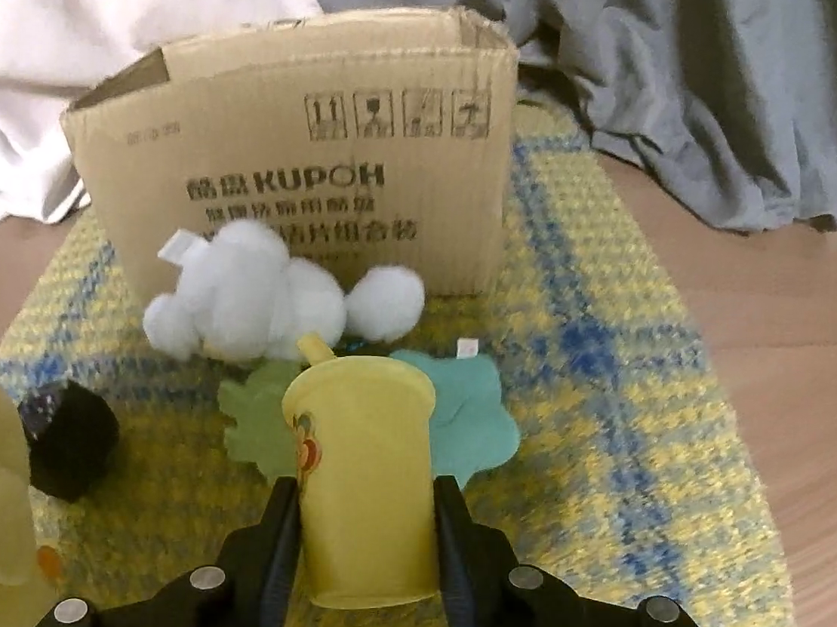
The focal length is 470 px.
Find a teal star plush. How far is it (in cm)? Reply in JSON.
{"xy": [472, 429], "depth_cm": 20.1}
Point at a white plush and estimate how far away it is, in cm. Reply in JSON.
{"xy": [245, 299], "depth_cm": 18.7}
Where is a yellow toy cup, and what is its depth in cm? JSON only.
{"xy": [358, 416], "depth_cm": 10.9}
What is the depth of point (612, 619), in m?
0.065
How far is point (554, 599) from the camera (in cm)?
6.7
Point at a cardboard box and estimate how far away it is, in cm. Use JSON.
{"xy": [363, 133], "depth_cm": 19.4}
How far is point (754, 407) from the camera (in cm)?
21.6
